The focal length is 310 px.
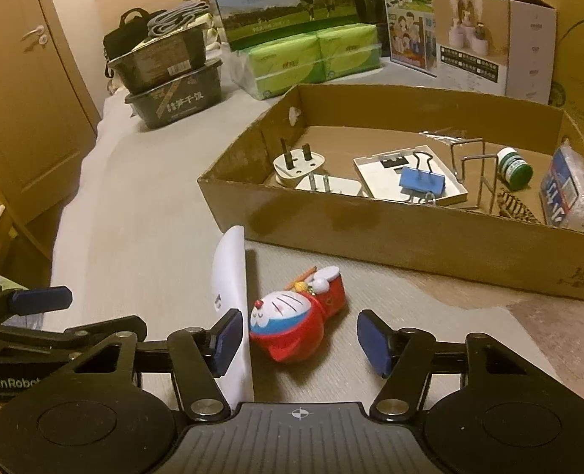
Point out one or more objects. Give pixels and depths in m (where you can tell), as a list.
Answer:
- green-capped bottle [514, 168]: 0.240 m
- box [406, 240]: 0.199 m
- blue binder clip [423, 181]: 0.260 m
- figurine [296, 318]: 0.171 m
- remote [233, 286]: 0.207 m
- wrapped packet [571, 193]

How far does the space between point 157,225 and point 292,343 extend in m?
0.230

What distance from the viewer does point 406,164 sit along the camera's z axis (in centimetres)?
30.9

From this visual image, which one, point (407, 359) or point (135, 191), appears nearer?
point (407, 359)

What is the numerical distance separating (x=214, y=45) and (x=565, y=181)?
0.696 meters

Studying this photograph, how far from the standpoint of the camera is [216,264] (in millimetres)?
231

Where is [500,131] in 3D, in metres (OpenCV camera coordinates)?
(0.241, -0.124, 0.295)

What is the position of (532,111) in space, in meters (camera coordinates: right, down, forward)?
(0.267, -0.142, 0.257)

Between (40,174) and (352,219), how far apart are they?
78.25 inches

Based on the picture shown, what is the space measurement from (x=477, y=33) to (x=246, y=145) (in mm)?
318

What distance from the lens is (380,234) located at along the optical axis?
0.206 metres

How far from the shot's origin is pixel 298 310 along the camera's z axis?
0.570 feet

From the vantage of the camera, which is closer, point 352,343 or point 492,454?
point 492,454

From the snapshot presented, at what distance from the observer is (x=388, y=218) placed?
7.56 inches

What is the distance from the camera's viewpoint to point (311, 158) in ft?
1.033

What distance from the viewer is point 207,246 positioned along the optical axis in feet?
0.942

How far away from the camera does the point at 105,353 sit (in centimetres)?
7.5

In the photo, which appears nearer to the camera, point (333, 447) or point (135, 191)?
point (333, 447)
